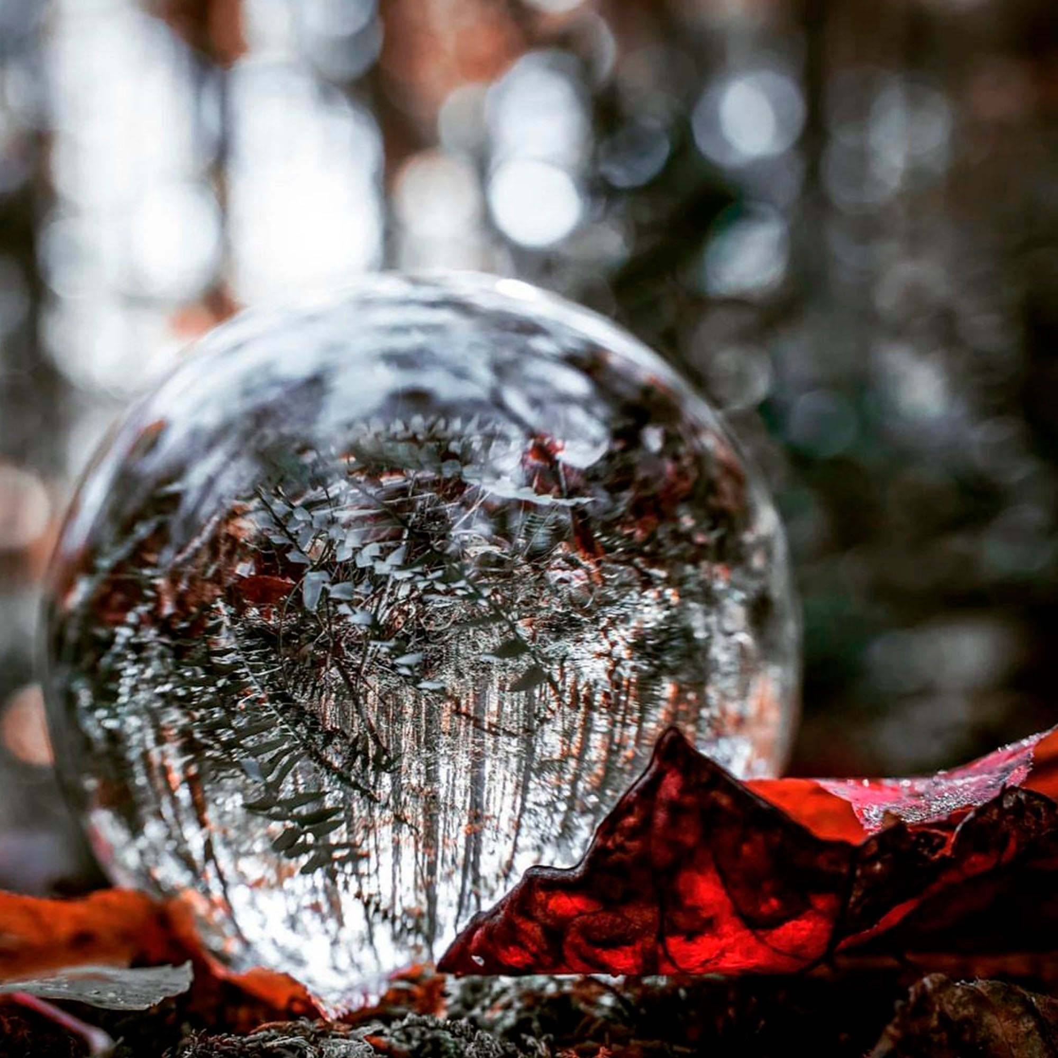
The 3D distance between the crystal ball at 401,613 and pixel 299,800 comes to 0.02 metres.
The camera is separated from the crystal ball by 0.16 metres.
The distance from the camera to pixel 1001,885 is 0.15 metres.
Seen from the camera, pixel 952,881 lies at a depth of 0.15 metres.
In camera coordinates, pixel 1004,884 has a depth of 0.15 metres.
